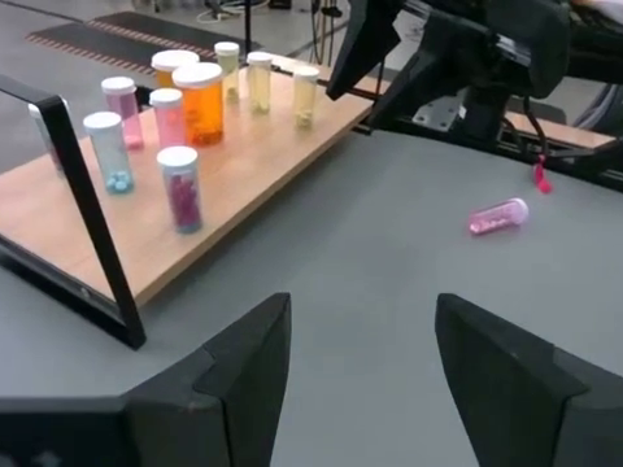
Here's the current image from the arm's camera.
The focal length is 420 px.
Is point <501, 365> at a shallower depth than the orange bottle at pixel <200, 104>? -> yes
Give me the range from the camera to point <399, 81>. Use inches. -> approx. 10.3 inches
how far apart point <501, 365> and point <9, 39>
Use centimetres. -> approx. 342.3 centimetres
